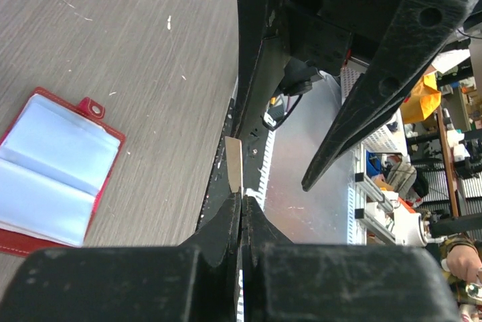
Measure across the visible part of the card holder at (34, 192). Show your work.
Physical size: about 15.7 cm
Edges: (9, 252), (70, 104)
Apparent size = sqrt((70 - 9)^2 + (252 - 104)^2) = 160 px
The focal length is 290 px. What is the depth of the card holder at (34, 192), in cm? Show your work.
Distance = focal length * physical size / apparent size = 290 * 15.7 / 160 = 28.5 cm
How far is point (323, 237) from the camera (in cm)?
66.3
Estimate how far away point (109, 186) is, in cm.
33.5
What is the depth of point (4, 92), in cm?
27.8
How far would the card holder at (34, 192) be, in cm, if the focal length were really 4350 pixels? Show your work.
Distance = focal length * physical size / apparent size = 4350 * 15.7 / 160 = 426.8 cm
